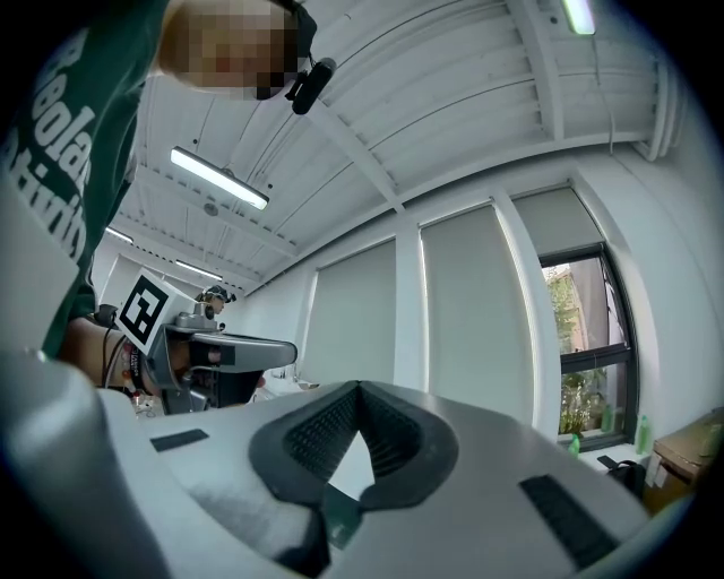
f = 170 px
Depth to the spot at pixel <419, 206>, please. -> It's about 1580 mm away.
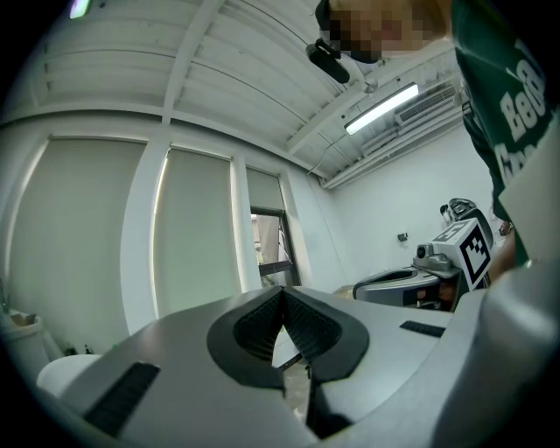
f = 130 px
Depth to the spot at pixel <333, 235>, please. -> It's about 2304 mm away.
